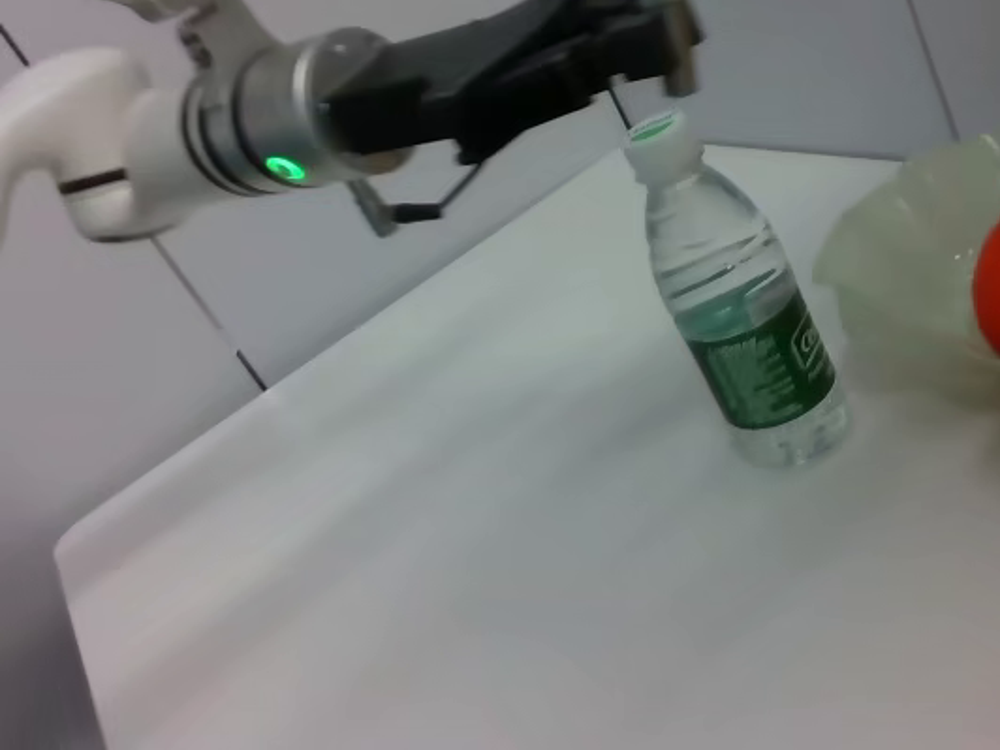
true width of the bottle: 56 millimetres
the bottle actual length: 178 millimetres
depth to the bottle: 500 millimetres
